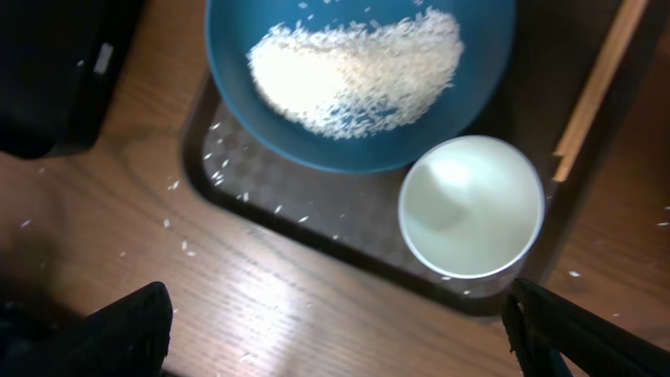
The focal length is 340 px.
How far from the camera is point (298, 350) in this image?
28.0cm

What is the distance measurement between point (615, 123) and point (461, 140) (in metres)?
0.16

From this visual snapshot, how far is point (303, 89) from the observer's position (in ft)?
0.87

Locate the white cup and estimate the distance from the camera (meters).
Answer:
(472,204), 0.256 meters

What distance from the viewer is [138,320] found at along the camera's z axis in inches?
3.10

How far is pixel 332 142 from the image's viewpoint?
264mm

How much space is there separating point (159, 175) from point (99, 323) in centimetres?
23.7

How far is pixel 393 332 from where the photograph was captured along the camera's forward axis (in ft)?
0.90

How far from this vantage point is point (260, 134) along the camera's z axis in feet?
0.75

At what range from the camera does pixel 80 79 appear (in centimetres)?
24.6

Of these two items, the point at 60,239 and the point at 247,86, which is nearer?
the point at 247,86

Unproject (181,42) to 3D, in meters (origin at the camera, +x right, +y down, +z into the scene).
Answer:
(-0.125, -0.121, 0.282)

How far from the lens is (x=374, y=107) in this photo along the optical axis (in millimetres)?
265

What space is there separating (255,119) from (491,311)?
0.743 feet

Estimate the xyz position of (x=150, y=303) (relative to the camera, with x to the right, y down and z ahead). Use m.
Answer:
(-0.045, 0.029, 0.084)

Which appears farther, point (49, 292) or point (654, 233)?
point (49, 292)

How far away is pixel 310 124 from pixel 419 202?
0.346 ft

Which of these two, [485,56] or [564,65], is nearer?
[485,56]
